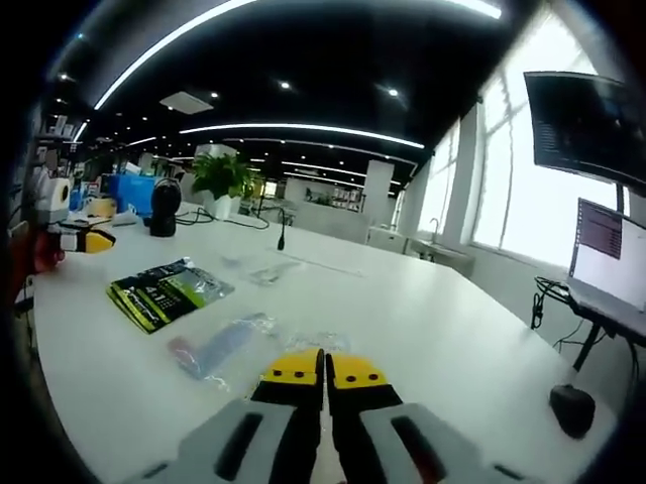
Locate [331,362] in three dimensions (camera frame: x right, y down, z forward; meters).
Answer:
(-0.001, 0.055, 0.093)

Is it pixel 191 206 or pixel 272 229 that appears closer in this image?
pixel 272 229

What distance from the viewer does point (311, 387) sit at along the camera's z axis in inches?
2.76

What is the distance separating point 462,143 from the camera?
2.067 metres

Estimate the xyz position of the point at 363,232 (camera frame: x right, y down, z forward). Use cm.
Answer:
(16.9, -9.2, 122.1)

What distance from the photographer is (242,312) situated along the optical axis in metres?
0.244

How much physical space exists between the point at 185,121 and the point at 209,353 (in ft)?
20.192

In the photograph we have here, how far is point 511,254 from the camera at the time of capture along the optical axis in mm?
1065

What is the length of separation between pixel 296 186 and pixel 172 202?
493.8cm

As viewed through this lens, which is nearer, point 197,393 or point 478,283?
point 197,393

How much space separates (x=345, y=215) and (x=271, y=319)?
1055 mm

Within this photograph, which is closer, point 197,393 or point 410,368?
point 197,393

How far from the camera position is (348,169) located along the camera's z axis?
4970mm

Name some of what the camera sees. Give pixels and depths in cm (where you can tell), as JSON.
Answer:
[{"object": "small clear packet", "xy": [265, 272]}, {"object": "potted plant", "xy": [221, 177], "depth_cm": 81.5}, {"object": "clear crinkly packet", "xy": [321, 343]}, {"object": "white table", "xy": [434, 333], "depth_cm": 29.3}]

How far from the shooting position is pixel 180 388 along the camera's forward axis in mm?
104

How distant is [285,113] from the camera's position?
357.3cm

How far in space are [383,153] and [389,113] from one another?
1.614 metres

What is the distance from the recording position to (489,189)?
156.3 cm
